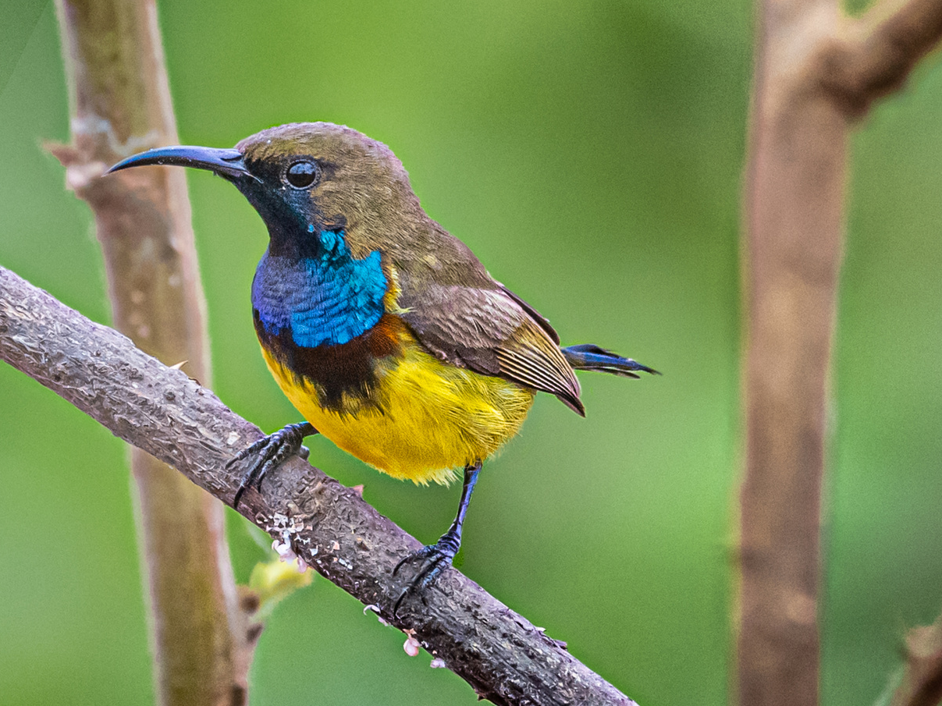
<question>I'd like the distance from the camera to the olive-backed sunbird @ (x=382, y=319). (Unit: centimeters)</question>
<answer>22.3 centimeters</answer>
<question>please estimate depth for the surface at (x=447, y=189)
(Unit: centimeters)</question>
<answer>27.0 centimeters</answer>
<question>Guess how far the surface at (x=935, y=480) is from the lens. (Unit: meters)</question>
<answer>0.280 meters</answer>
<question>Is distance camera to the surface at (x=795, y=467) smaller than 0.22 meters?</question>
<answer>no</answer>
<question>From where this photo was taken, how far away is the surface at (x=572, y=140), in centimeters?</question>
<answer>28.2 centimeters</answer>
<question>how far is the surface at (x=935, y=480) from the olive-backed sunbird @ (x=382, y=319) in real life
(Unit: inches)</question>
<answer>4.9 inches</answer>
